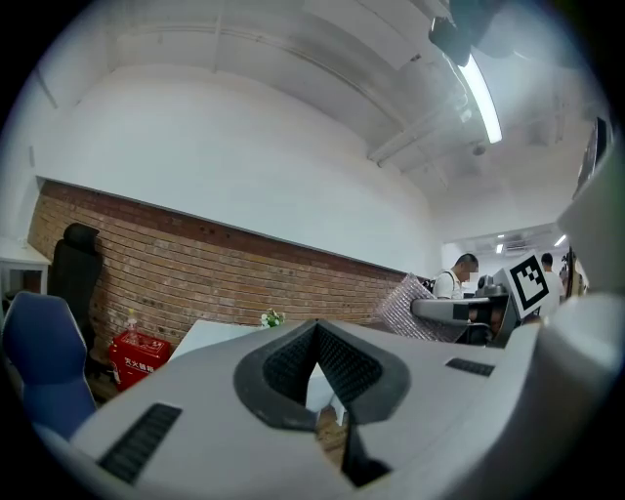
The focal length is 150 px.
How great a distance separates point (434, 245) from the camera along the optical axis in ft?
7.916

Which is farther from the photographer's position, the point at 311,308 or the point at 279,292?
the point at 311,308

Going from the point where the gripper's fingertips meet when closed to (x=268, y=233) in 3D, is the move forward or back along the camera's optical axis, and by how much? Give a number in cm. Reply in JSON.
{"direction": "forward", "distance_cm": 85.9}

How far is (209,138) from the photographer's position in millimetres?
802

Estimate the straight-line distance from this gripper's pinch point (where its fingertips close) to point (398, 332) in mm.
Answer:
155

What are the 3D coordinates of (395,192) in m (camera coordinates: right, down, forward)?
(1.169, -0.792, 1.852)

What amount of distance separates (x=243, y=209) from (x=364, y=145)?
177.4cm

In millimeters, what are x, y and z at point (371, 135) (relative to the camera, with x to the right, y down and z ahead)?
(781, -1524, 1611)

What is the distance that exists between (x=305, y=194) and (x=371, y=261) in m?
0.913

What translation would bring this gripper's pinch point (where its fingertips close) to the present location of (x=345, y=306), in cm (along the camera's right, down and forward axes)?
(30.7, 51.4, 127.0)

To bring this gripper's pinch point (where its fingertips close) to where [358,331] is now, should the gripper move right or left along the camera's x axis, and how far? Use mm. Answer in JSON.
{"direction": "right", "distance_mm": 22}

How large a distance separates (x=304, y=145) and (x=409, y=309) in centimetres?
147.0

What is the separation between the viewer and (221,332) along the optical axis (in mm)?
727

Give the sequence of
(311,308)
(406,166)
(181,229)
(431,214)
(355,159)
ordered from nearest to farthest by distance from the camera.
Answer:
(181,229) → (311,308) → (355,159) → (406,166) → (431,214)

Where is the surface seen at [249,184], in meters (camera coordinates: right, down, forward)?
(-0.444, -0.452, 0.934)

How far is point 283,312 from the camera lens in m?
1.092

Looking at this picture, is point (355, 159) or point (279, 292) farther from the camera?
point (355, 159)

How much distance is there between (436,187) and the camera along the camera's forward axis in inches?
88.25

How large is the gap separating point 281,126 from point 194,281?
145.8 cm

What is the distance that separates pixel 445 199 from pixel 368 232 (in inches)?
97.58

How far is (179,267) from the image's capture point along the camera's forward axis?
78.1cm

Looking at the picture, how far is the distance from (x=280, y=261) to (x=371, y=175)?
147.1 centimetres

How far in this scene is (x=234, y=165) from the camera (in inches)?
35.00

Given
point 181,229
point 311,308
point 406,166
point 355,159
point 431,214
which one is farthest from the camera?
point 431,214

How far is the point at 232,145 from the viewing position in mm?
887

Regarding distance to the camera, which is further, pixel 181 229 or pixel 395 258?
pixel 395 258

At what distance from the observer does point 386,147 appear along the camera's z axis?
147.1 centimetres
